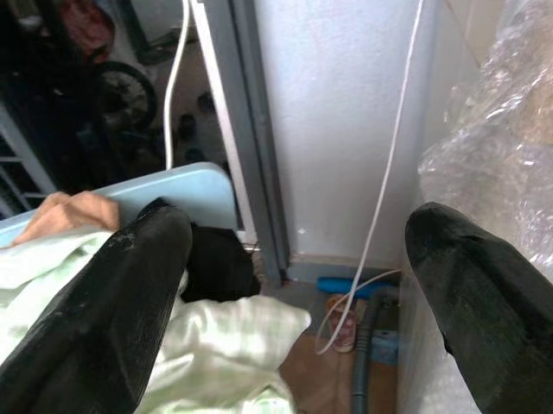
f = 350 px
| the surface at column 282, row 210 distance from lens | 91.9 centimeters |
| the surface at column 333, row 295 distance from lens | 99.0 centimeters |
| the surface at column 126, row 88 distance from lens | 93.2 centimeters |
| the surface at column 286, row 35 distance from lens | 67.7 centimeters |
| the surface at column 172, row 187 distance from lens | 41.2 centimeters |
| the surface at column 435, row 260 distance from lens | 8.6 centimeters |
